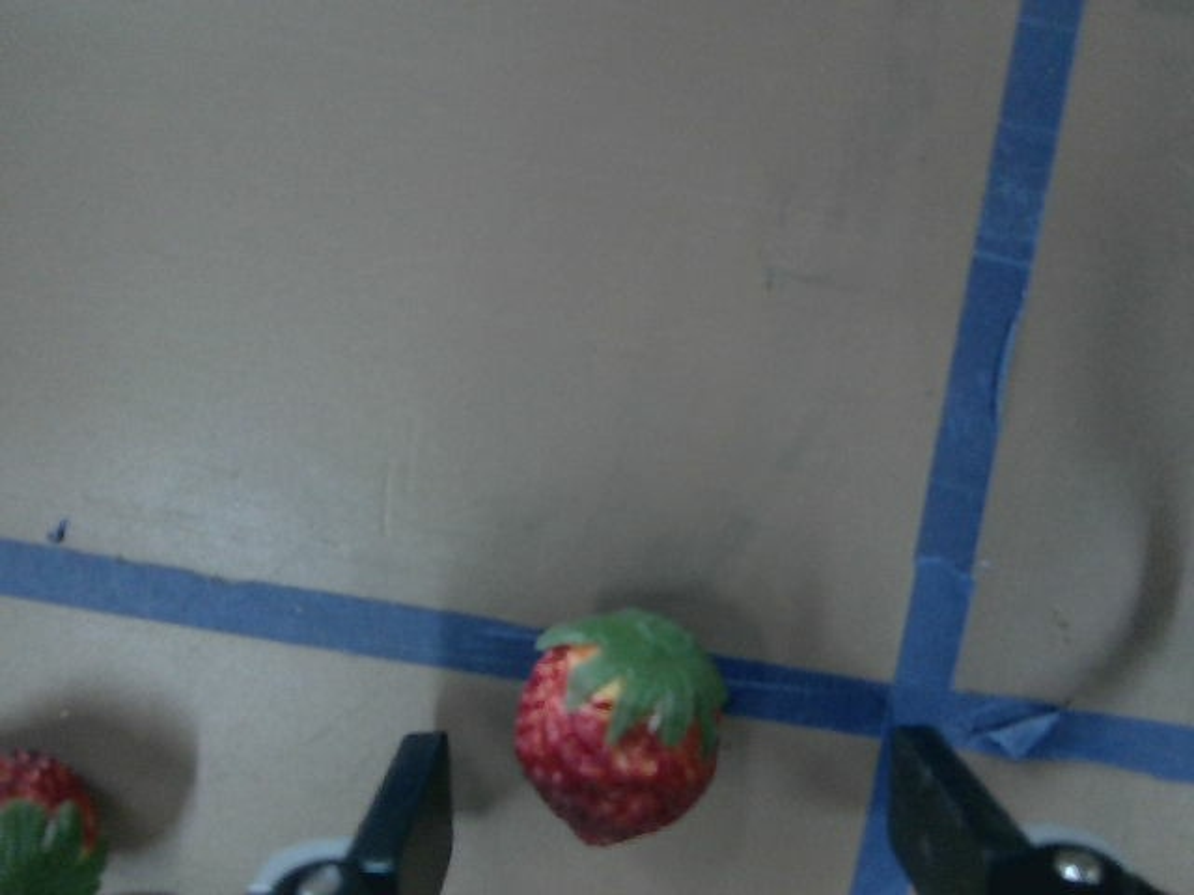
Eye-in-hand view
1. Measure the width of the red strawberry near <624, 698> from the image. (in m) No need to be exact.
It's about 0.03 metres across.
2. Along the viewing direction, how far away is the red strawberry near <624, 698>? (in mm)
That's 122 millimetres.
